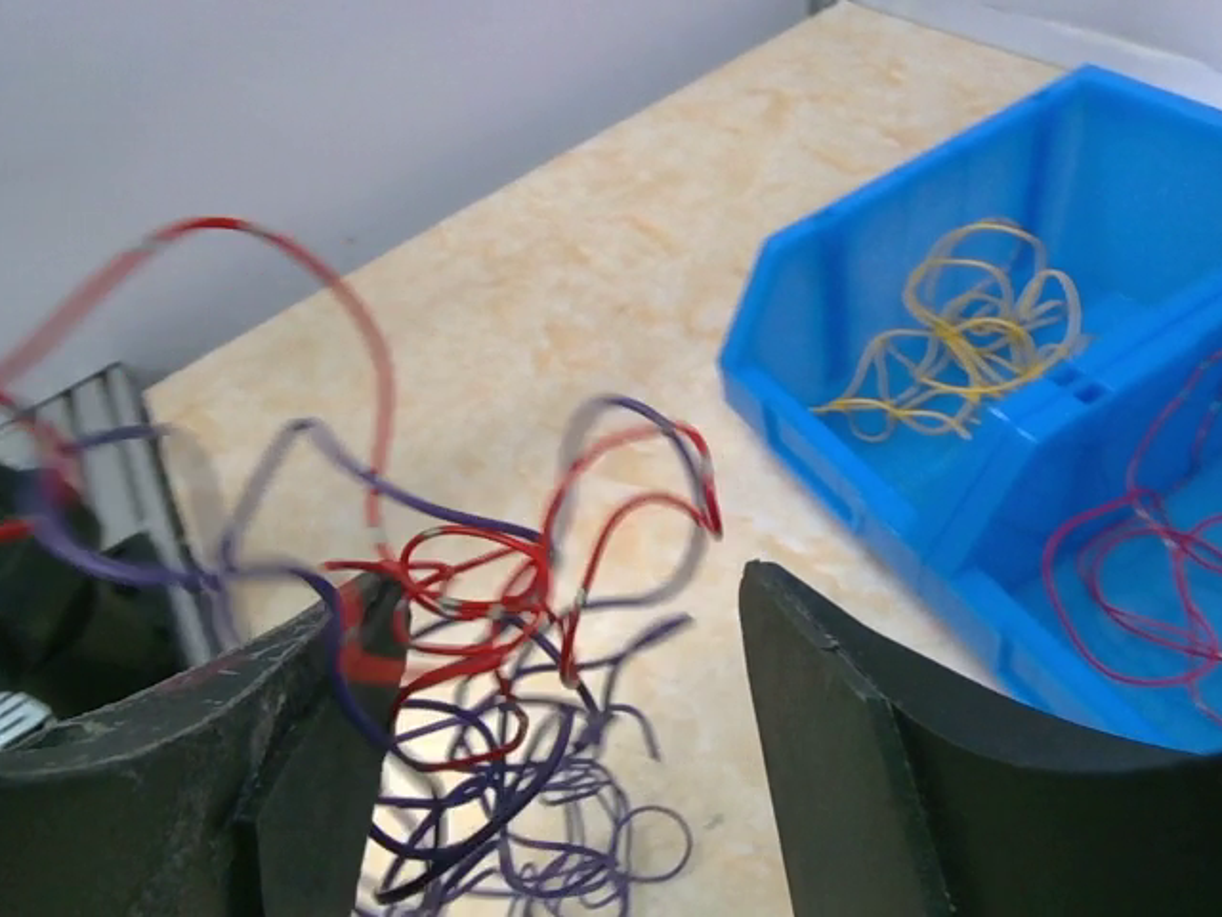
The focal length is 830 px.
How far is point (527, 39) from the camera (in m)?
0.683
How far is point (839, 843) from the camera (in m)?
0.092
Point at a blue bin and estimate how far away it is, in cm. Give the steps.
Pixel: (1163, 191)
Opposite edges: (789, 464), (1200, 105)
Size in the image = sqrt((1200 - 789)^2 + (464 - 105)^2) = 546 px
Real size: about 24.8 cm
Distance from the camera = focal length * real size / size in the image = 830 * 24.8 / 546 = 37.7 cm
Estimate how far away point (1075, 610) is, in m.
0.353
